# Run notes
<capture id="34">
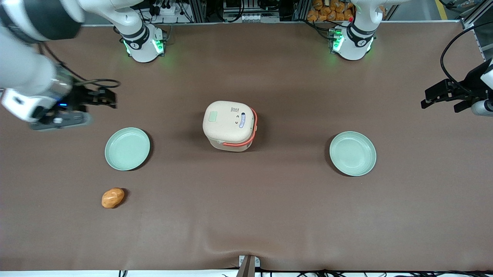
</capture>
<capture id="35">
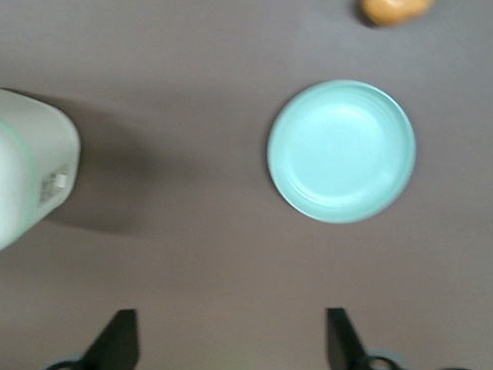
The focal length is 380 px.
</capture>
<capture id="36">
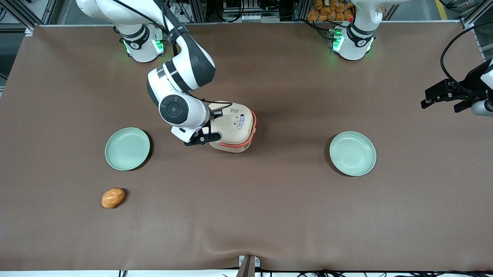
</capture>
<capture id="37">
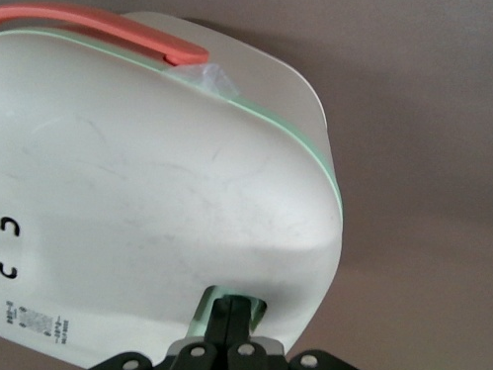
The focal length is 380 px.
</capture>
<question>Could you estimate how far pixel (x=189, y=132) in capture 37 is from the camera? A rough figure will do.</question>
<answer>133 mm.</answer>
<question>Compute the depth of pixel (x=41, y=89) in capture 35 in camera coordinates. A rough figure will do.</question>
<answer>533 mm.</answer>
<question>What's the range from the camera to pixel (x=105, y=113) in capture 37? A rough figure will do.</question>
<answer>132 mm.</answer>
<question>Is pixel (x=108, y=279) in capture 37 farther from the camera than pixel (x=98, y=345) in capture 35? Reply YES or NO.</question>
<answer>YES.</answer>
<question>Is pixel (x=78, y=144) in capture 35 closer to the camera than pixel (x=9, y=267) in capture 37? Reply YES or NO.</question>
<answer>NO.</answer>
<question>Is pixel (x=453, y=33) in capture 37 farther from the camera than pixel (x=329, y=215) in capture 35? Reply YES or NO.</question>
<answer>NO.</answer>
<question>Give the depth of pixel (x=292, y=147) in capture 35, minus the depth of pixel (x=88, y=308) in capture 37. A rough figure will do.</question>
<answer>364 mm.</answer>
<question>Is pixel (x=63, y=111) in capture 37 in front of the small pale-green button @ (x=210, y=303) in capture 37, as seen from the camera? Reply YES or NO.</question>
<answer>YES.</answer>
